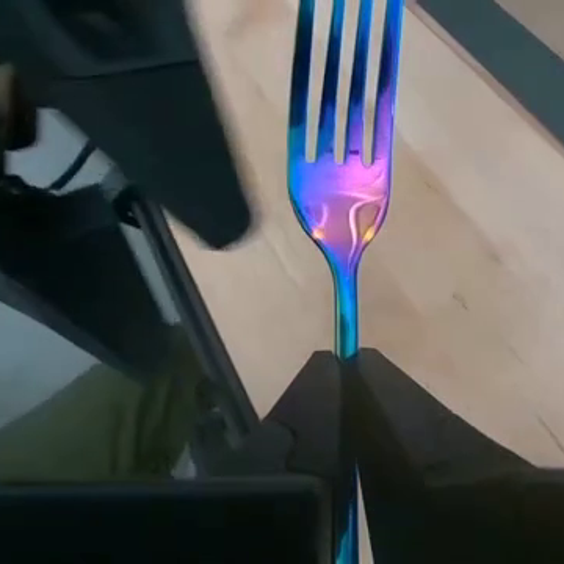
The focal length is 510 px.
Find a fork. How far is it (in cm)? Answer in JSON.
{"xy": [339, 190], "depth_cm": 11.4}
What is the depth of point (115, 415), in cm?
64.0
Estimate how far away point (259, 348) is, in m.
0.285
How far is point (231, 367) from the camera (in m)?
0.292
